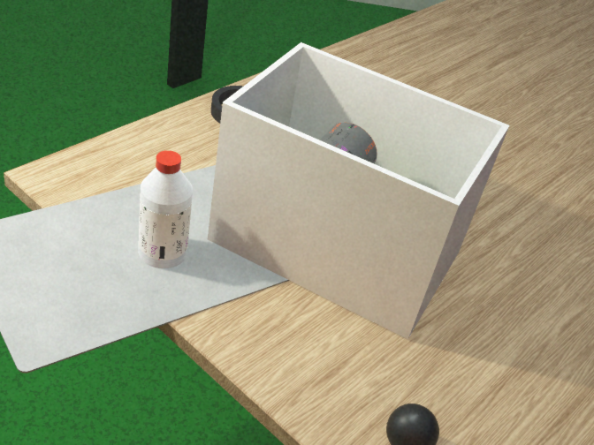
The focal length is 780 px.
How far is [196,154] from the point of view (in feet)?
3.965

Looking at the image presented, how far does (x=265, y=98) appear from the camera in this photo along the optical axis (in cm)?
101.5

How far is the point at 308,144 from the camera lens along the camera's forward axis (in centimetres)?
89.4

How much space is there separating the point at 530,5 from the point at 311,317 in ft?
3.938

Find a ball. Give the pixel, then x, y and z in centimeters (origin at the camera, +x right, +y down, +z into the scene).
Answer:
[412, 426], at (12.1, 21.4, 82.2)

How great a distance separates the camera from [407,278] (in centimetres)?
93.1

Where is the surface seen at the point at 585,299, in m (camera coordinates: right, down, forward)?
(0.403, 0.108, 1.097)

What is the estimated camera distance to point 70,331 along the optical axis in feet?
2.977

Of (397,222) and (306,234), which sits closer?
(397,222)

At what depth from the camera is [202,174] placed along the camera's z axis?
1170mm

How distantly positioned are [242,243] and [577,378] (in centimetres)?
45.8

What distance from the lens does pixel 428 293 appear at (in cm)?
96.4

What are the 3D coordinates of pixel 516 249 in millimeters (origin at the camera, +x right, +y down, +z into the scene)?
(324, 40, 1157)

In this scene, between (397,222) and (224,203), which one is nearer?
(397,222)

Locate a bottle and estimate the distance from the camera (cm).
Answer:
(164, 213), 94.7 cm

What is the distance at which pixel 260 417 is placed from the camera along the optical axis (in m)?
0.883

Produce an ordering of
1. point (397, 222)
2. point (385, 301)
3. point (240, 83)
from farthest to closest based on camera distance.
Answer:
point (240, 83) > point (385, 301) > point (397, 222)

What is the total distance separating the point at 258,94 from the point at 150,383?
108.4 centimetres

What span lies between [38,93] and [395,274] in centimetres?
211.7
